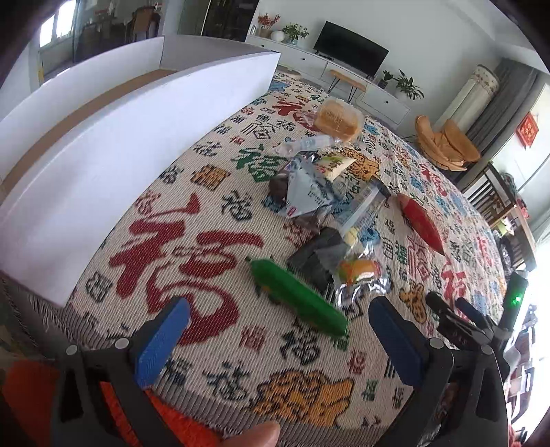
> Please report the distance between the lens and the patterned tablecloth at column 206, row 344. Answer in a sentence.
It's 0.139 metres away.
> Which is more close to camera, the long white cardboard box or the dark packet at column 315, row 256? Tell me briefly.
Going with the long white cardboard box.
> farther from camera: the orange-yellow packet at column 359, row 270 or the red packet at column 421, row 224? Answer in a sentence.
The red packet is further.
> which one closer to camera, the green packet at column 297, row 297 or the bread pack? Answer in a sentence.
The nearer one is the green packet.
